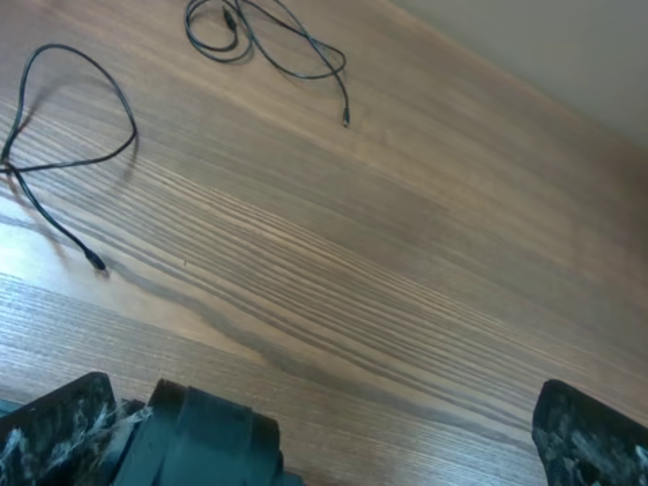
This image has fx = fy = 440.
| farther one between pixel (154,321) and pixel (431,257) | pixel (431,257) |
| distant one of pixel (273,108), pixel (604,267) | pixel (604,267) |
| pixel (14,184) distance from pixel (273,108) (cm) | 27.8 |
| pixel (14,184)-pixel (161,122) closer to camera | pixel (14,184) |
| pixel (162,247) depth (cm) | 40.0 |
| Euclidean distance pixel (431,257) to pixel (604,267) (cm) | 31.4 |
